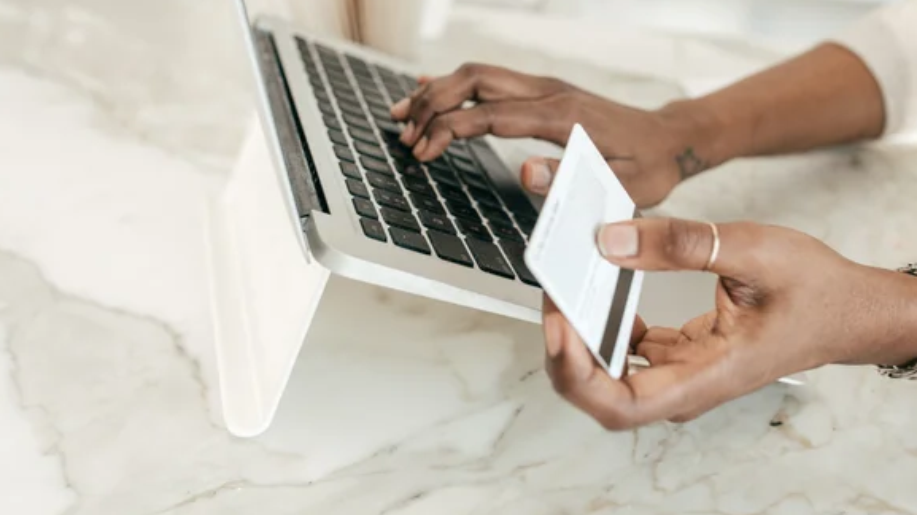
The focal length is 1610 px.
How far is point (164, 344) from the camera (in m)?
0.730
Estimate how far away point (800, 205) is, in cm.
86.9
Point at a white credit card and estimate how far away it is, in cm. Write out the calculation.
Position in the image: (580, 256)
Edge pixels: (574, 129), (615, 377)
Size in pixels = √((615 − 574)² + (377 − 129)²) = 251 px
Real size ≈ 9.2 cm
Distance from the camera = focal length × real size ÷ size in pixels = 1610 × 9.2 ÷ 251 = 59.0 cm
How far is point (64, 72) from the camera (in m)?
1.023
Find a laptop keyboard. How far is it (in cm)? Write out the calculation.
Position in the image: (409, 183)
Edge pixels: (297, 43), (533, 285)
Size in pixels = √((533 − 297)² + (285 − 43)²) = 338 px
Real size ≈ 15.2 cm
Distance from the camera = focal length × real size ÷ size in pixels = 1610 × 15.2 ÷ 338 = 72.4 cm
